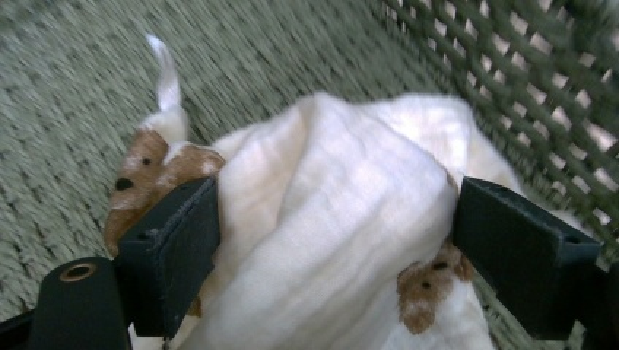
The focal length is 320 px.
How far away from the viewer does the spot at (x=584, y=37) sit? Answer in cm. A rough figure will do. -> 9
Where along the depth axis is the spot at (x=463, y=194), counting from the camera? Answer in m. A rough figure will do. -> 0.09
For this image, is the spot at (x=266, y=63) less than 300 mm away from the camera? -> yes
